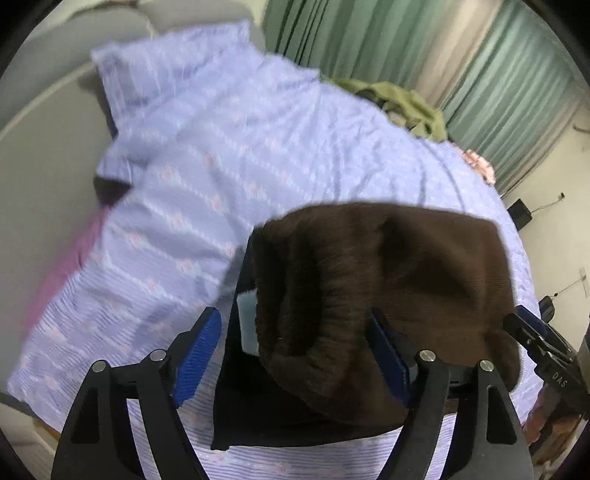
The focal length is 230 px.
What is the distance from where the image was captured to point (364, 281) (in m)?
0.113

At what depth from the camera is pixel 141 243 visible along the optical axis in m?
0.266

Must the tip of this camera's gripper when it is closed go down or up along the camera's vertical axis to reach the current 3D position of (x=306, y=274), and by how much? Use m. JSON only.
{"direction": "up", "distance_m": 0.023}

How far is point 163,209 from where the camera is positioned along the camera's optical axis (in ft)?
0.922

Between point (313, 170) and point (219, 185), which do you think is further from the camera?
point (313, 170)

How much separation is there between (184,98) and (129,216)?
30.6 centimetres

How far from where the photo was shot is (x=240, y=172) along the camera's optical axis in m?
0.343

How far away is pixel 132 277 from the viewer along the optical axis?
0.251m

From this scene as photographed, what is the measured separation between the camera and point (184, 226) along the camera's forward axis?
297mm

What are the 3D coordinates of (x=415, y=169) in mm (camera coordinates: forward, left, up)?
(674, -436, 288)

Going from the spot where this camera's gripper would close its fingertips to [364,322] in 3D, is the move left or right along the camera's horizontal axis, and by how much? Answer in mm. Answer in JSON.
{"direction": "right", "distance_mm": 37}

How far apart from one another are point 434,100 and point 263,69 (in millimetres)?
1956

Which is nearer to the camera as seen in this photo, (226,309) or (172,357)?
(172,357)

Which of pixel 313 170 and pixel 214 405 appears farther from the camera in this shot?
pixel 313 170

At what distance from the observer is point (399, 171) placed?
625 mm

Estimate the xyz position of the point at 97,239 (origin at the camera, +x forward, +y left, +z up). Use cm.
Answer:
(24.6, 28.8, 1.8)

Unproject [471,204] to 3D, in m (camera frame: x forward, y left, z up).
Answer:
(0.727, -0.768, 0.202)

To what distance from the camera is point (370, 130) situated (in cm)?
74.3

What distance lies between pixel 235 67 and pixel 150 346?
69.8cm

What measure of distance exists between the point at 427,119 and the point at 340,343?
1.376m

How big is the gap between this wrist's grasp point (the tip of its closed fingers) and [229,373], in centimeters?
15.2

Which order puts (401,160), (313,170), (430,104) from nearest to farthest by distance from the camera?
(313,170)
(401,160)
(430,104)

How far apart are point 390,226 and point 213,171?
284 mm

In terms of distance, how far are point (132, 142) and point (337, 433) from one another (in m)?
0.555

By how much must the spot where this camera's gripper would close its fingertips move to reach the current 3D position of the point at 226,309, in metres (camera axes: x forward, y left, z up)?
(0.175, 0.091, -0.048)

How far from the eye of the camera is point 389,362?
3.00 inches

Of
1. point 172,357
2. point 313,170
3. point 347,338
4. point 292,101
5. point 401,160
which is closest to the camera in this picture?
point 172,357
